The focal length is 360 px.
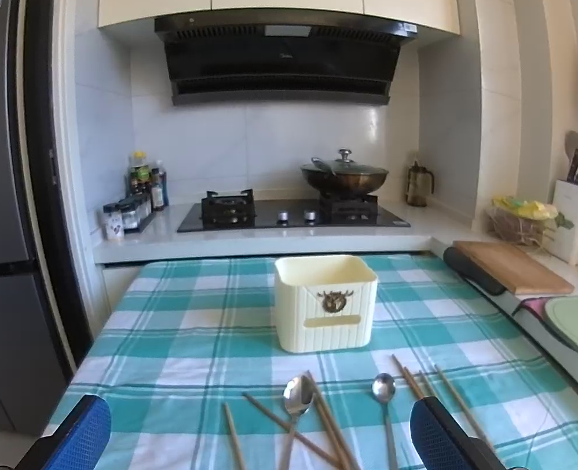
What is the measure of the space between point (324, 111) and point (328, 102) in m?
0.044

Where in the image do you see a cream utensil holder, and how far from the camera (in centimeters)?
(325, 303), 54.7 centimeters

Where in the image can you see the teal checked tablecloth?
[169,355]

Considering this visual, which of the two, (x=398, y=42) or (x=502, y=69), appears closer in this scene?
(x=502, y=69)

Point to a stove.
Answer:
(291, 212)

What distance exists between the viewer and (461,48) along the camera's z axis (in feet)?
3.606

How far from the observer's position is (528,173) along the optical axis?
1.060 meters

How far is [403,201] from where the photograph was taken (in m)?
1.560

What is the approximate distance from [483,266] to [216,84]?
3.651 feet

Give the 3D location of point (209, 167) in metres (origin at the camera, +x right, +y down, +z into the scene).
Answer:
(-0.329, -0.292, 1.482)

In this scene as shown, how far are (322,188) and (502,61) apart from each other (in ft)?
2.754

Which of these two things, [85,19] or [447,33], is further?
[447,33]

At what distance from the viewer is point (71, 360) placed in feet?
3.128

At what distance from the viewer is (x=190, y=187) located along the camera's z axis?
1.494m

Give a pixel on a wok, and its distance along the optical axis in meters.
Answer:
(343,177), 1.160 meters

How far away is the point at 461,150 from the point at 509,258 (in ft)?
1.771

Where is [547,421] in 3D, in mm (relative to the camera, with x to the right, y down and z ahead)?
(396, 249, 374)

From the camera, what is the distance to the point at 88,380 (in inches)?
18.46

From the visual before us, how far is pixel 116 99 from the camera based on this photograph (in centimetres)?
117.1

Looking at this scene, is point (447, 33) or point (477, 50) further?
point (447, 33)

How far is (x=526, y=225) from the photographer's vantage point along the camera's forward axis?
3.179ft
